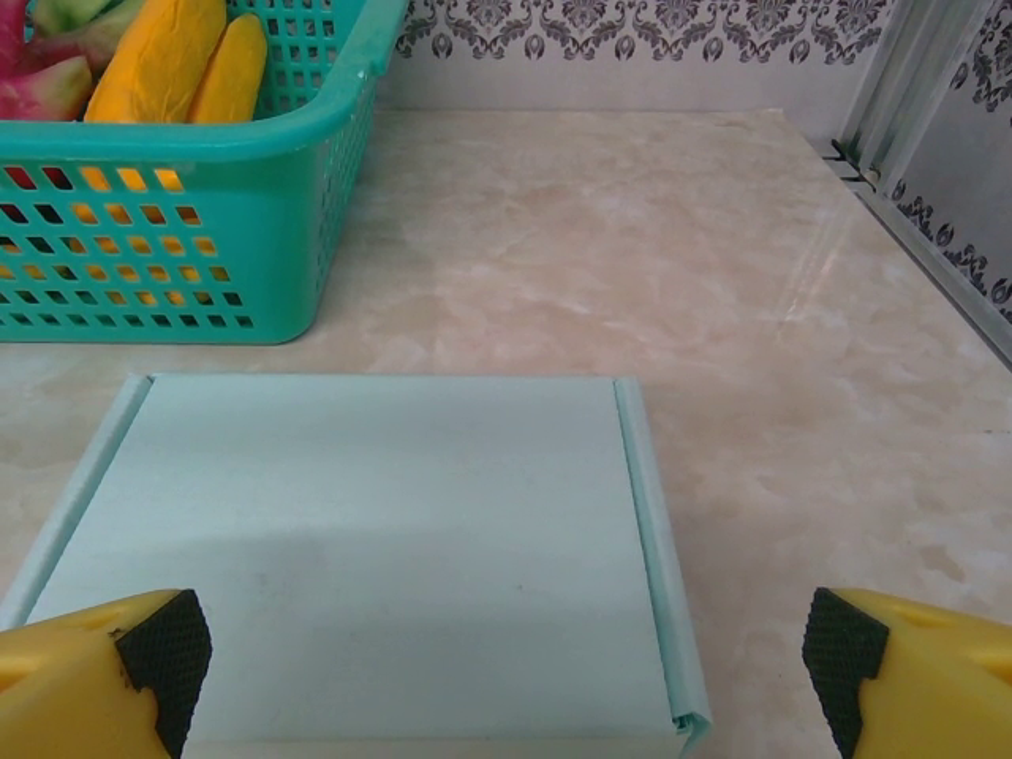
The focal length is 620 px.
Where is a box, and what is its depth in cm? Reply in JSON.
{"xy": [430, 562], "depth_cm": 14.6}
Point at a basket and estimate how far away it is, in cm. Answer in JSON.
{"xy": [152, 233], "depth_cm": 19.7}
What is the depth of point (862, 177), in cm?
42.3
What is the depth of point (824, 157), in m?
0.439
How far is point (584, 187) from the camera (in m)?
0.358
